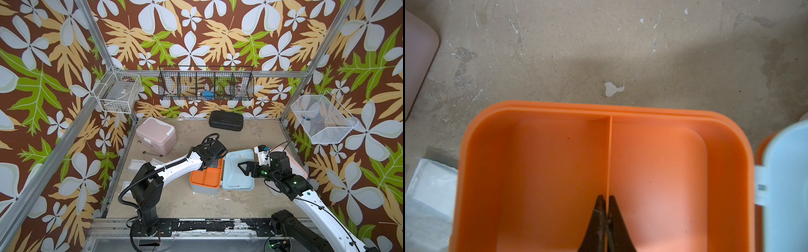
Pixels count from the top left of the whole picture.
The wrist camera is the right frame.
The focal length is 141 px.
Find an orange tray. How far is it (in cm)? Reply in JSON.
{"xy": [547, 174], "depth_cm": 9.8}
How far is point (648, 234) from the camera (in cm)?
9.9
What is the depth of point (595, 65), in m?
0.21
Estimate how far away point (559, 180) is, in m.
0.10
